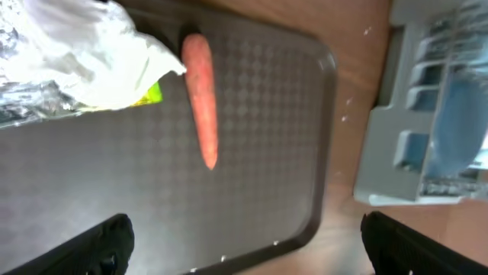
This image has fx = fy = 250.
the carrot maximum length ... 0.13m
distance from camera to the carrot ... 0.22m
